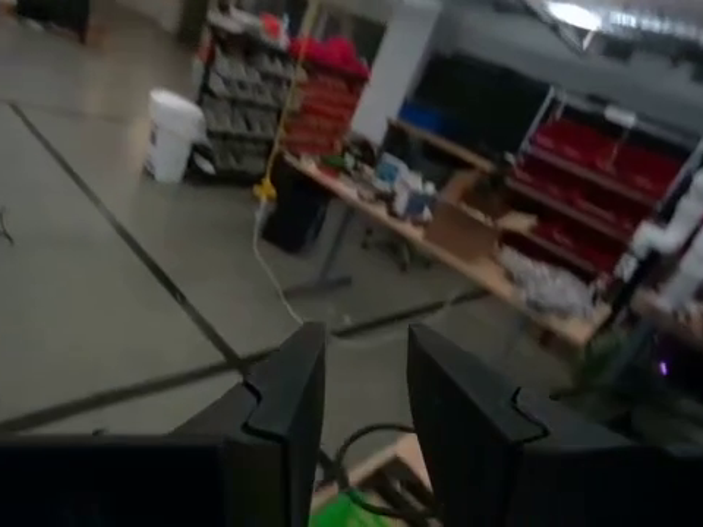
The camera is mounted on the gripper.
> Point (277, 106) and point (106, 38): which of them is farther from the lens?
point (106, 38)
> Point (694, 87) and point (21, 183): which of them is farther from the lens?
point (694, 87)
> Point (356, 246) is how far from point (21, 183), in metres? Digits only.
2.53
